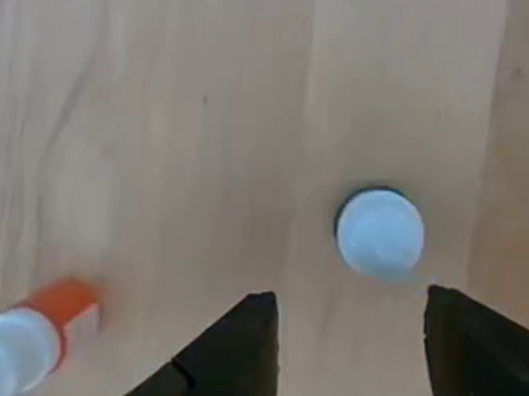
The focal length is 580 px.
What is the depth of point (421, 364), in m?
0.152
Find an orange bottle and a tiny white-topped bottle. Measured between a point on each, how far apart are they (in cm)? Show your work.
Orange bottle: pixel (20, 348), depth ≈ 11.9 cm
Tiny white-topped bottle: pixel (378, 234), depth ≈ 12.9 cm
Difference across the image ≈ 7.8 cm
Depth difference = 12.9 - 11.9 = 1.0 cm
Distance = √(difference across the image² + depth difference²) = √(7.8² + 1.0²) = 7.9 cm
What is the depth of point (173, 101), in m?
0.147
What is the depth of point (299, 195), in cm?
14.8
